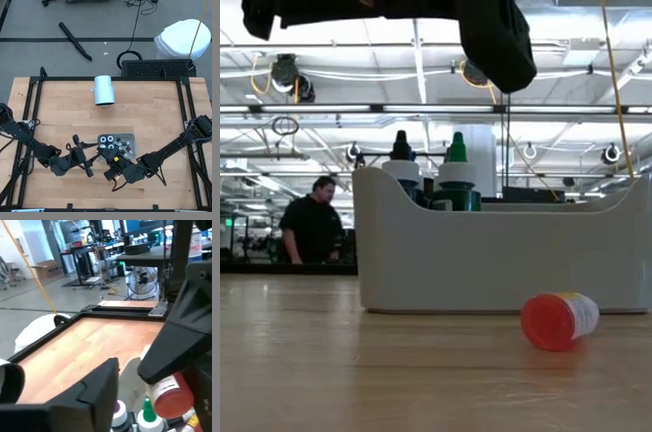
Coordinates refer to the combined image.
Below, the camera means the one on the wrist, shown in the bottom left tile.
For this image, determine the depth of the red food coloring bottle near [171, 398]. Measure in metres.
0.082 metres
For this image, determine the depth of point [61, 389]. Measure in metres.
0.427 metres
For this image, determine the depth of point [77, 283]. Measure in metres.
4.561 metres
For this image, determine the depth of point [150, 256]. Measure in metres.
1.024 metres
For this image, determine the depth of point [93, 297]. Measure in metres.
3.609 metres
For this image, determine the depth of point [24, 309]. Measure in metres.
3.732 metres
